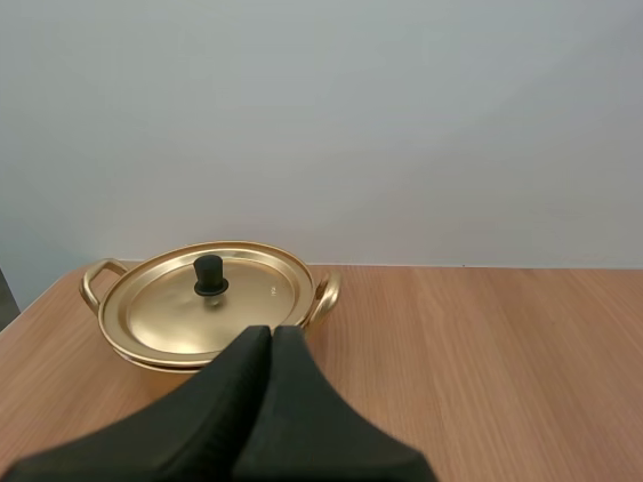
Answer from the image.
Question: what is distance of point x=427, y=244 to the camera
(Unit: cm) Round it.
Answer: 52 cm

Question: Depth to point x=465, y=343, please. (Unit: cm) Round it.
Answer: 41 cm

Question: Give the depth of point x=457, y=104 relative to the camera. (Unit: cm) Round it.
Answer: 44 cm

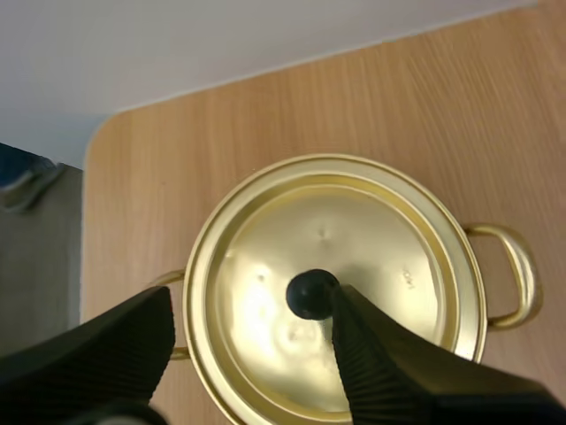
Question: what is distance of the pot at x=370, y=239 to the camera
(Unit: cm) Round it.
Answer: 19 cm

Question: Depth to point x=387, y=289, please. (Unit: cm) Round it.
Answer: 19 cm

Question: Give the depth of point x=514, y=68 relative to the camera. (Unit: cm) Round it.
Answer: 26 cm

